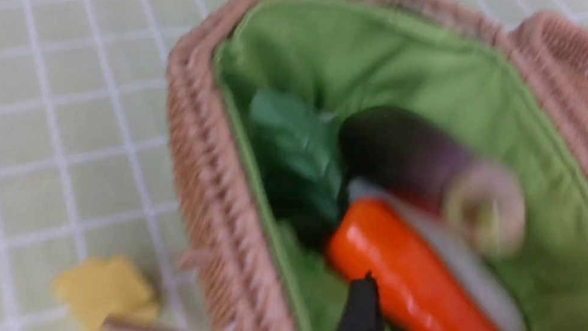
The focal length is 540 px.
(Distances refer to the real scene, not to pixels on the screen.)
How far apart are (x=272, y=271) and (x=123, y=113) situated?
228 mm

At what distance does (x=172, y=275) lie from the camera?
31.2 centimetres

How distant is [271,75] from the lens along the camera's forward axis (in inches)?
10.45

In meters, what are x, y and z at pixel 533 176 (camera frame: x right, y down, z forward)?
(0.117, 0.005, 0.259)

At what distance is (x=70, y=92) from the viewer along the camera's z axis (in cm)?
37.9

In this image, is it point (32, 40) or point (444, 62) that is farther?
point (32, 40)

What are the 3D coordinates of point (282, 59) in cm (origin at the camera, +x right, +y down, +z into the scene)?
(-0.5, -5.1, 26.5)

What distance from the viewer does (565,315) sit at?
24.0 cm

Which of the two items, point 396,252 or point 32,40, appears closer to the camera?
point 396,252

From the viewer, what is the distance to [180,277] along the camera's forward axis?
12.28 inches

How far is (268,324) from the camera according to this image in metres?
0.18

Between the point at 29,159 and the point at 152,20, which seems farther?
the point at 152,20

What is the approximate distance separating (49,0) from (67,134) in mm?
132

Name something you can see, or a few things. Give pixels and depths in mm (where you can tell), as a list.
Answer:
- wicker basket [198,160]: 214 mm
- white radish [467,267]
- dark purple eggplant [401,154]
- red-orange pepper [419,285]: 228 mm

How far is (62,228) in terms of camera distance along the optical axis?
1.053ft

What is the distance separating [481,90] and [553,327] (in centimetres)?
12.0

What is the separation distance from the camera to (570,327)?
235 mm

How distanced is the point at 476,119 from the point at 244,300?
0.16 m
